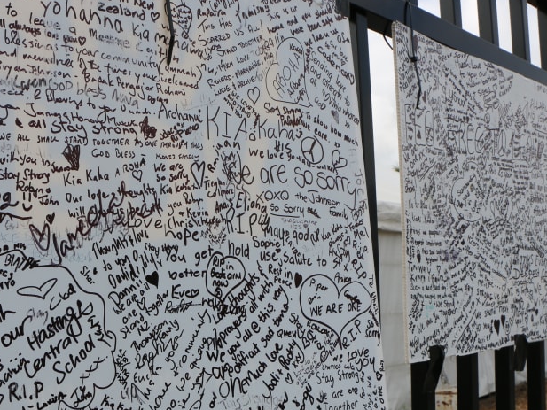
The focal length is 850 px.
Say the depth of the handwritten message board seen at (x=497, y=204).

7.8 ft

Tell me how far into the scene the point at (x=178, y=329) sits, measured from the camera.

5.3 ft

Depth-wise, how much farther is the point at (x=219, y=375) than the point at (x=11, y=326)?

0.7 ft

